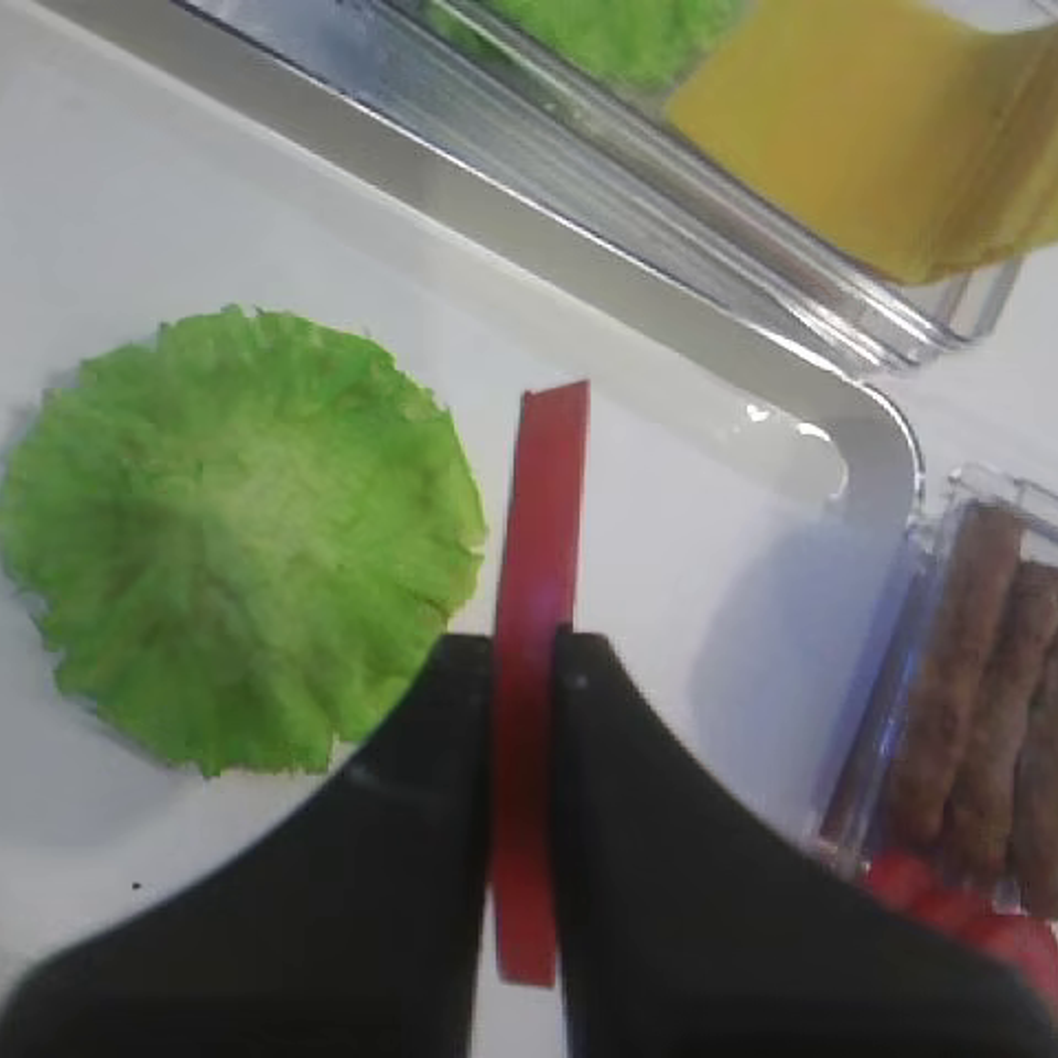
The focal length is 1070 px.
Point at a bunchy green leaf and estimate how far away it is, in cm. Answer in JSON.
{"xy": [239, 516], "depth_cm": 27.8}
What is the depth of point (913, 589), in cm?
29.7
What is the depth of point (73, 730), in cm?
27.9
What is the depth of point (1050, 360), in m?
0.381
